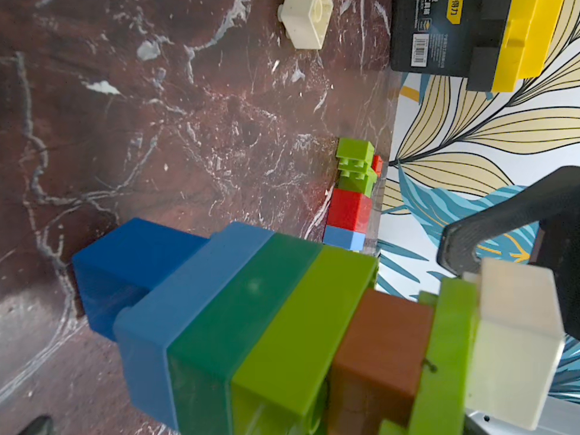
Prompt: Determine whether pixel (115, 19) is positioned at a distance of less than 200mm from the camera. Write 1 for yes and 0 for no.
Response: 1

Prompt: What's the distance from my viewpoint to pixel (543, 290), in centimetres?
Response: About 13.2cm.

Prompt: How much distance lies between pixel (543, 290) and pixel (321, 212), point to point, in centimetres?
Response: About 28.9cm.

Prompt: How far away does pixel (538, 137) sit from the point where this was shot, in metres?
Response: About 0.681m.

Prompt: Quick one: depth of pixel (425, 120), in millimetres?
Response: About 741mm.

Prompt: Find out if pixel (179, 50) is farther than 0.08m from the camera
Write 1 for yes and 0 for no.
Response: 1

